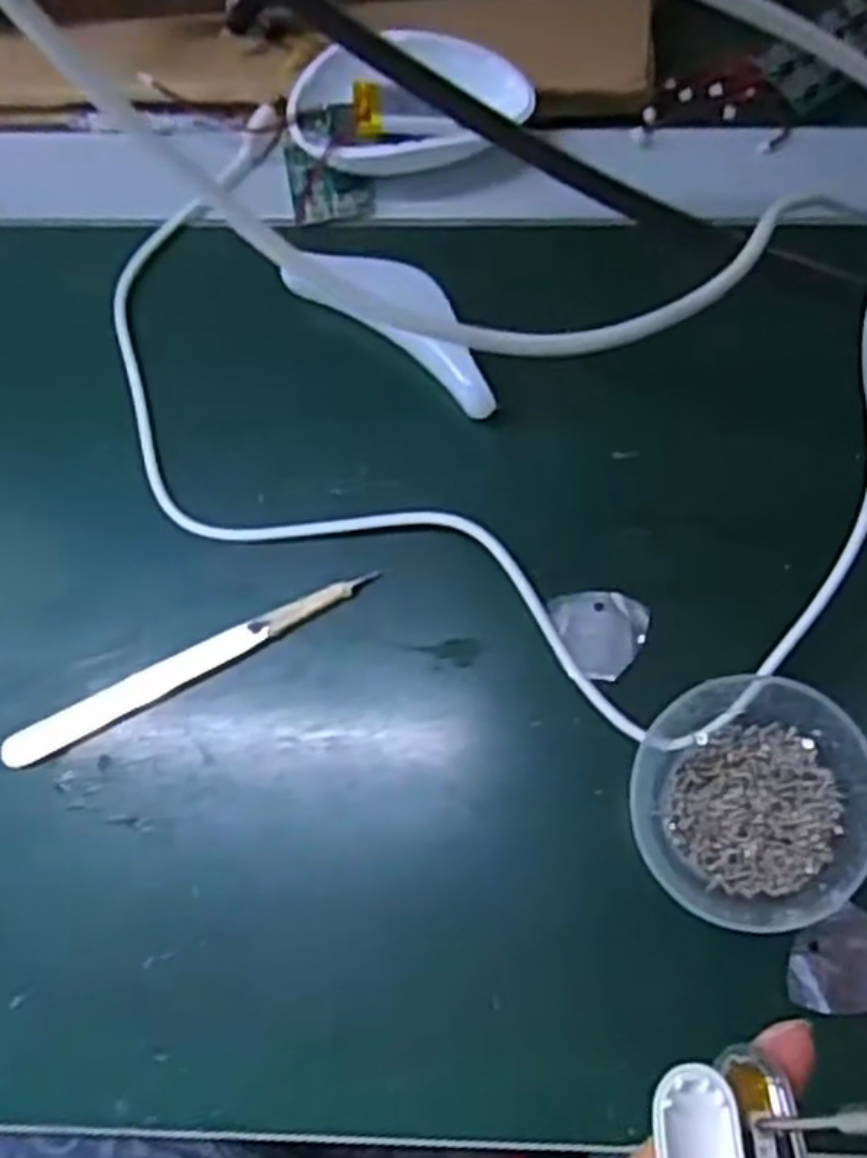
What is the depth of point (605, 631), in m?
0.323
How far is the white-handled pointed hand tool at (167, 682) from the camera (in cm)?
32.6
